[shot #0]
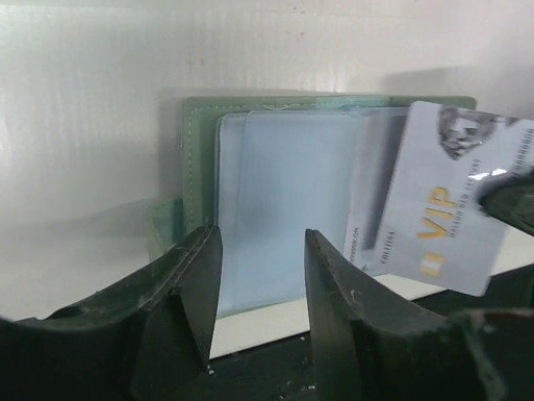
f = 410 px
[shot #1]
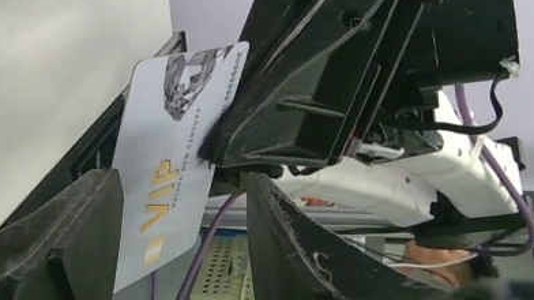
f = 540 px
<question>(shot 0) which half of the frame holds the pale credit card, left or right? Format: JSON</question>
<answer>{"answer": "right"}</answer>
